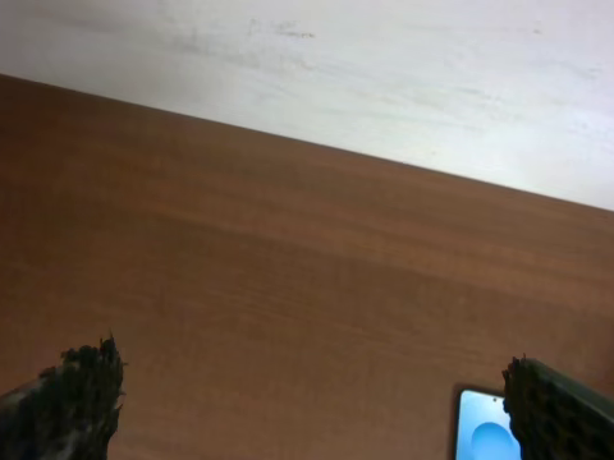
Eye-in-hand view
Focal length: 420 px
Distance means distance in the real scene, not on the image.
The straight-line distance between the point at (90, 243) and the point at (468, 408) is 46cm.
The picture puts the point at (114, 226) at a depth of 51cm.
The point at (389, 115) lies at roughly 49cm from the camera.
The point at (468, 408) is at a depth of 43cm.
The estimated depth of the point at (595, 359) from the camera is 46cm.
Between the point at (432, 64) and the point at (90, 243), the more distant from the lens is the point at (90, 243).
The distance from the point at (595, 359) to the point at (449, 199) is 25cm.
